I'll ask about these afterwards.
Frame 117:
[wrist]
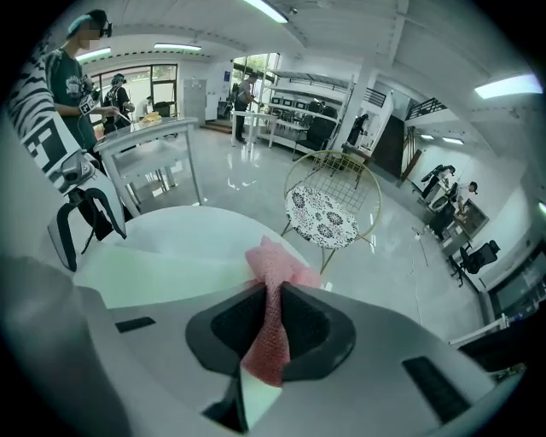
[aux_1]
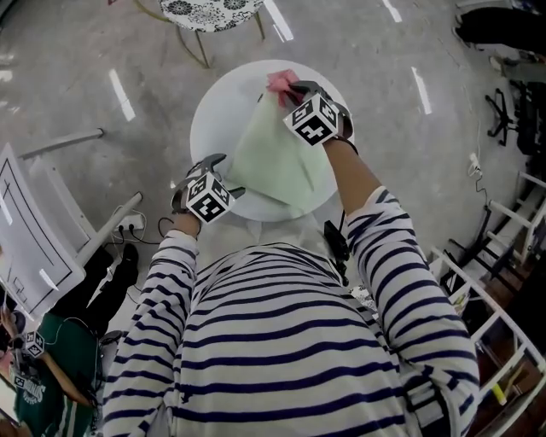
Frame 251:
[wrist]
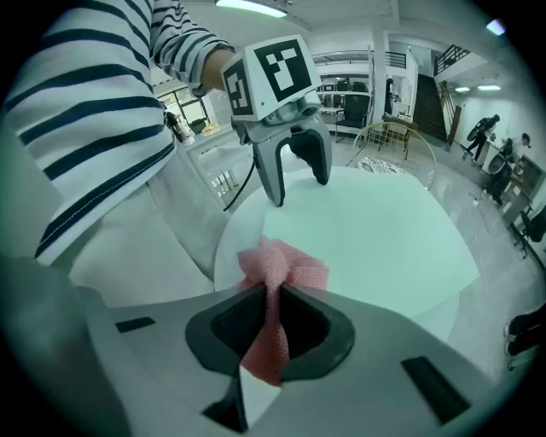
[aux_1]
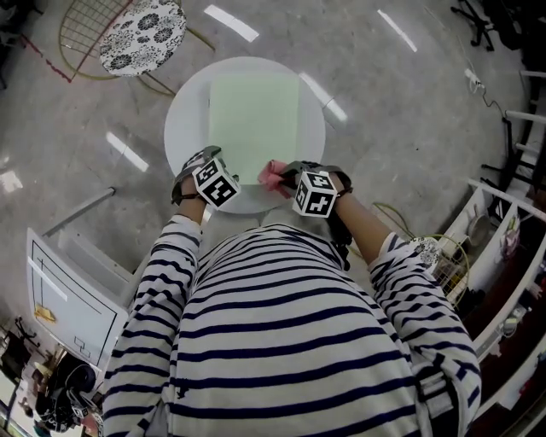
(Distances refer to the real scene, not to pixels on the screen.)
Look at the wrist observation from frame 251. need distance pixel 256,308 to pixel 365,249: Roughly 13 centimeters.
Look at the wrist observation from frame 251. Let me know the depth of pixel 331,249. The camera is 14 centimeters from pixel 331,249.
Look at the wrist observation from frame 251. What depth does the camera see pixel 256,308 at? 9 centimeters.
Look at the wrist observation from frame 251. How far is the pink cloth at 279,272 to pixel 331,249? Around 7 centimeters.
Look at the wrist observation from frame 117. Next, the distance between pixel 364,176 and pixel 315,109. Close to 184 centimeters.
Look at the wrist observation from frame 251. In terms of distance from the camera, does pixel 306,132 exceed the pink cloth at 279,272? yep
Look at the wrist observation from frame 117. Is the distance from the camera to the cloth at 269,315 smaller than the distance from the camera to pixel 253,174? yep
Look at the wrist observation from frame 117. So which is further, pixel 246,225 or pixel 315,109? The more distant is pixel 315,109.
